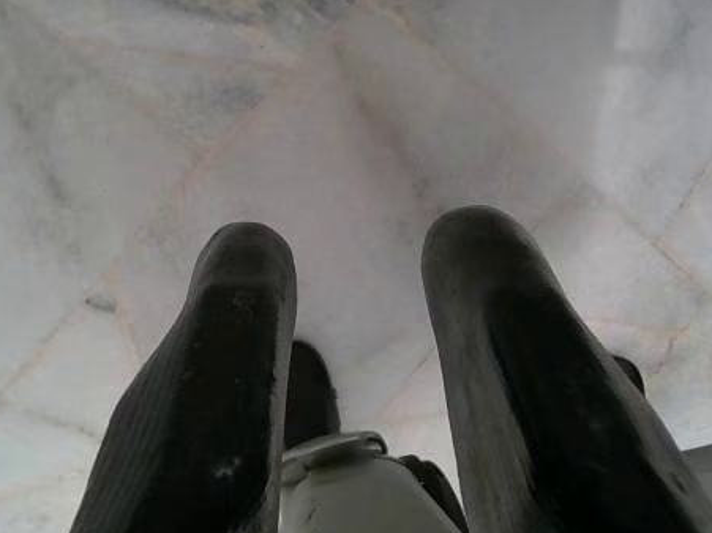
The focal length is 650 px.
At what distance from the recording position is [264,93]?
0.660 m

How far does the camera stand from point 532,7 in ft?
2.275

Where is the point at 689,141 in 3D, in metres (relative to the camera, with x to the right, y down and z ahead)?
(0.364, -0.138, 0.715)

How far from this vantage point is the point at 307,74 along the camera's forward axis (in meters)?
0.664

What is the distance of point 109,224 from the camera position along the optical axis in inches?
25.31

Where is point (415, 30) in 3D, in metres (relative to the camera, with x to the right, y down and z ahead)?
(0.064, -0.254, 0.678)

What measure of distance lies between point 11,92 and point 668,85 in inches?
27.85

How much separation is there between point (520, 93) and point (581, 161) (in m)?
0.099

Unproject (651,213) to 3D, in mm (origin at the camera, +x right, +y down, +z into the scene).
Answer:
(318, -58, 709)

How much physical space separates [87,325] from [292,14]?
1.275 feet

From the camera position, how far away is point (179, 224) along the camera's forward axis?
25.57 inches

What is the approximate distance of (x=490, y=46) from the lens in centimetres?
68.7

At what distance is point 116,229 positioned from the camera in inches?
25.33

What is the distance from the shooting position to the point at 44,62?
0.639 m

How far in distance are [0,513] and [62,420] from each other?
11.0 cm

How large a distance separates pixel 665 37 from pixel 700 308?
30.0 centimetres

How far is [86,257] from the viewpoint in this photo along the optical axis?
2.102 ft

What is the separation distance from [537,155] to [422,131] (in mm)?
127
